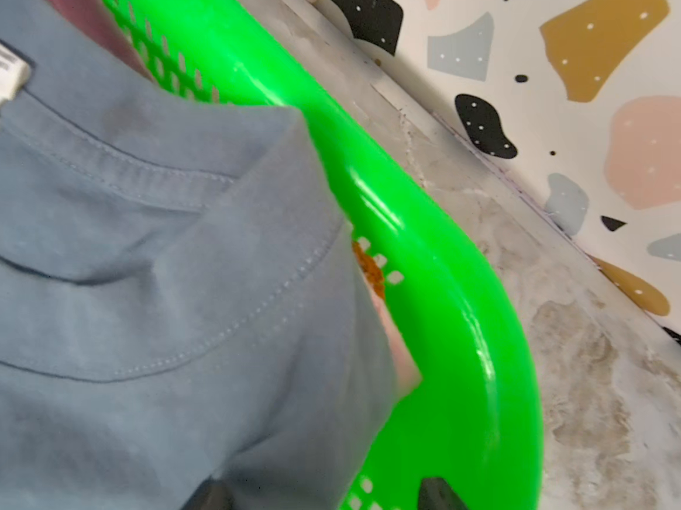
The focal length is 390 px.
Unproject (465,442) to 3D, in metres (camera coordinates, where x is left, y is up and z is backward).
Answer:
(-0.037, -0.052, -0.116)

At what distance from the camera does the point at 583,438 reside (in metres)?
0.218

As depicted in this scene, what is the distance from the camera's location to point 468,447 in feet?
0.376

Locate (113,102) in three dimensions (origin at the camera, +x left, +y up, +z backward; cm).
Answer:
(6.1, 3.8, -10.6)

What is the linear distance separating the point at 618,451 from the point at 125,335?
258mm

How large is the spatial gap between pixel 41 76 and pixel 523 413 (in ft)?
0.516

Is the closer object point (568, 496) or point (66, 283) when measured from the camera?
point (66, 283)

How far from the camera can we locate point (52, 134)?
0.336ft

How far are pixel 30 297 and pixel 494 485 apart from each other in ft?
0.441

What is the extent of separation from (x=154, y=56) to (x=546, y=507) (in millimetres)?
262

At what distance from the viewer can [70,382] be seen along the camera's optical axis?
99 mm

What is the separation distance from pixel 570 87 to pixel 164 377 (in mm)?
220

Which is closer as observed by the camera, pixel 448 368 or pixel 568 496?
pixel 448 368

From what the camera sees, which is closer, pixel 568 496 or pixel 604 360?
pixel 568 496

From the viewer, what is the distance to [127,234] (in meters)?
0.105

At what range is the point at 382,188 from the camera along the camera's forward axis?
117 mm

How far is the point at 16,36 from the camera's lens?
107mm

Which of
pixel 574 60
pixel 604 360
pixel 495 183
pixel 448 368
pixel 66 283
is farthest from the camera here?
pixel 495 183

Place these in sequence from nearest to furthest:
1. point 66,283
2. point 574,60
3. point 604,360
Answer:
point 66,283 < point 574,60 < point 604,360

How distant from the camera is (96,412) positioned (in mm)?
98

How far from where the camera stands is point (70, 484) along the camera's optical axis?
94 millimetres

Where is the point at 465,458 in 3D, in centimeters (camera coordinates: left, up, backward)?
(-3.7, -5.6, -11.4)

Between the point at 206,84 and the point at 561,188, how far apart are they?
0.710 ft
